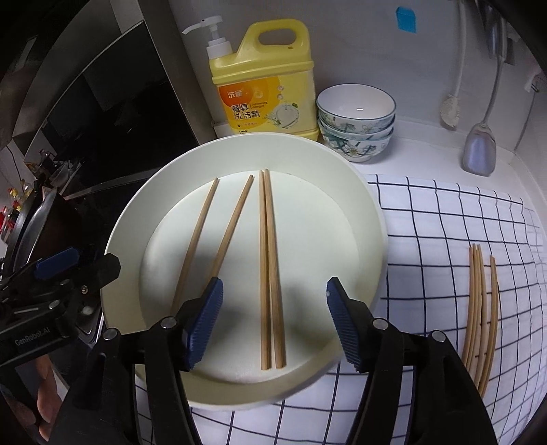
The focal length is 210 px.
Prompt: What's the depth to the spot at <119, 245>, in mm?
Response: 205 mm.

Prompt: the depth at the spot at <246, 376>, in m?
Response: 0.154 m.

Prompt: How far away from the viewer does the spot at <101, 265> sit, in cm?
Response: 10.1 cm.

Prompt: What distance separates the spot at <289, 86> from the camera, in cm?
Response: 22.6 cm.

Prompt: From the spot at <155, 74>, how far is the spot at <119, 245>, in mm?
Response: 252 mm.

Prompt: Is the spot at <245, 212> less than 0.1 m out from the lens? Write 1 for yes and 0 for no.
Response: 0

